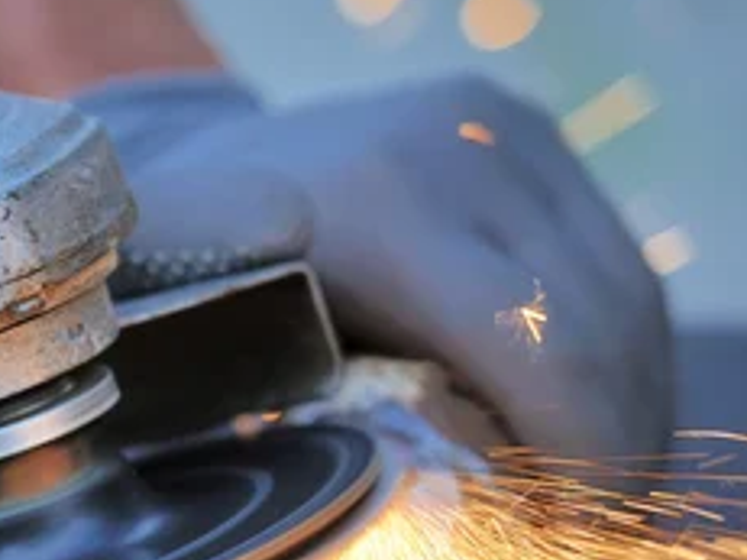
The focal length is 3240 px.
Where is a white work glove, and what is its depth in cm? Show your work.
Position in the image: (415, 244)
Opposite edges: (85, 95), (667, 360)
Size in pixels = √((667 - 85)² + (360 - 95)²) = 639 px
True size ≈ 11.3 cm
Distance from the camera = focal length × true size / size in pixels = 3240 × 11.3 / 639 = 57.3 cm
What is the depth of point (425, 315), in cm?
56.2
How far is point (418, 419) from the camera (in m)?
0.549
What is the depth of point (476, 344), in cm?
56.0
